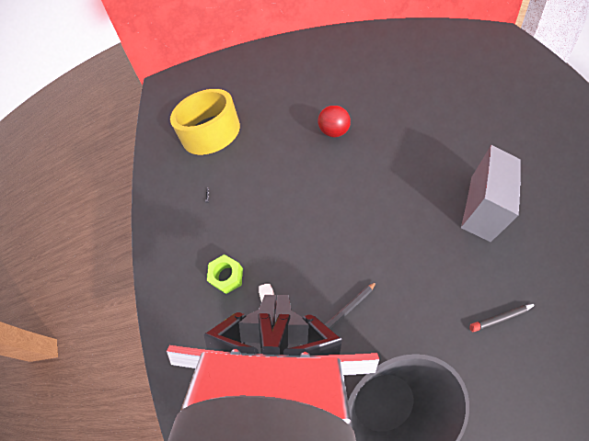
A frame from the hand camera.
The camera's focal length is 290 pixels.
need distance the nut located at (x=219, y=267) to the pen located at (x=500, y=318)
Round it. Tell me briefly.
Around 0.30 m.
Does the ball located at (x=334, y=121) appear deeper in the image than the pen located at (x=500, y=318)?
Yep.
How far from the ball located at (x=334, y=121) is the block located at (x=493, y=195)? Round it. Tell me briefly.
Estimated: 0.21 m.
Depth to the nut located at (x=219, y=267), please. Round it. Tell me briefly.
I'd estimate 0.29 m.
